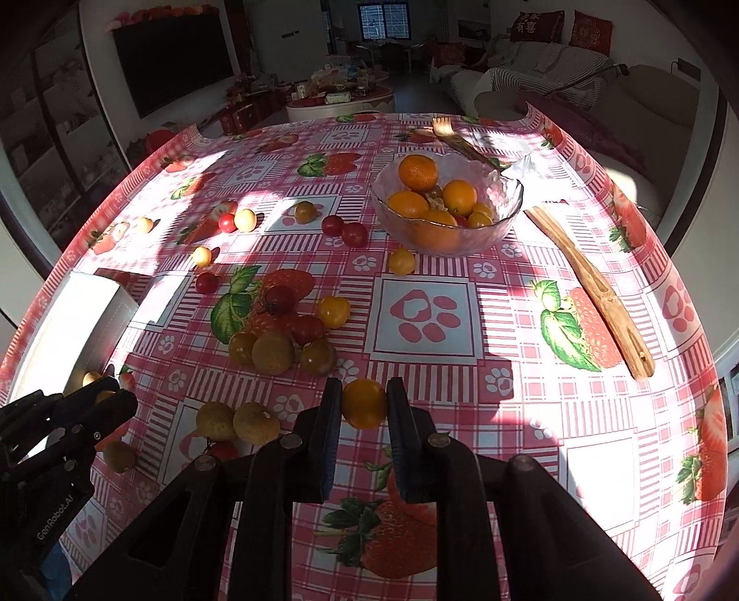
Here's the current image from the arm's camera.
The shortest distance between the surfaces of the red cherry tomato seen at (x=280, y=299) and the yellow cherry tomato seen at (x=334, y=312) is 0.025 metres.
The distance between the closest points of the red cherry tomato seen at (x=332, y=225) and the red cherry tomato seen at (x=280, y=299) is 0.071 metres.
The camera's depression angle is 52 deg.
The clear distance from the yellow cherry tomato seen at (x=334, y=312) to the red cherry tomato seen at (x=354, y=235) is 0.066 metres.
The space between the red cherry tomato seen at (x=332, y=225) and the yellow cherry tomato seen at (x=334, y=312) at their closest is 0.083 metres.
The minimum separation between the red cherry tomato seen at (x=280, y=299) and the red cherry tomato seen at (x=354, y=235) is 0.064 metres.
